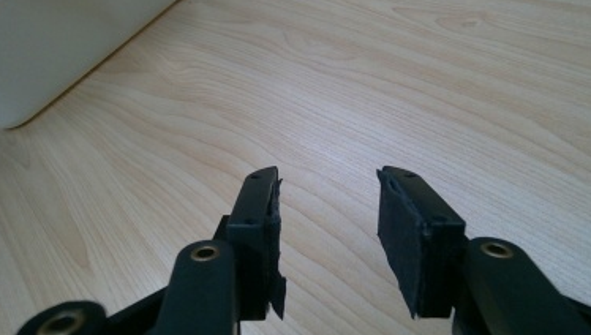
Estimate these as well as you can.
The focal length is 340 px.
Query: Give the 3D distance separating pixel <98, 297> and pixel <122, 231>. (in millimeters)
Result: 43 mm.
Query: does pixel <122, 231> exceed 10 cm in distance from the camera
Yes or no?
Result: Yes.
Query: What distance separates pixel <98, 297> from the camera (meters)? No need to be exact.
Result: 0.21 m.
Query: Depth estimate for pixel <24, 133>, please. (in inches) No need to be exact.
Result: 13 in.
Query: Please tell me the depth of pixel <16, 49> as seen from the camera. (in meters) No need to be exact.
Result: 0.30 m.
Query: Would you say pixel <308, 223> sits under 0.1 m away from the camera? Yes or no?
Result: No.
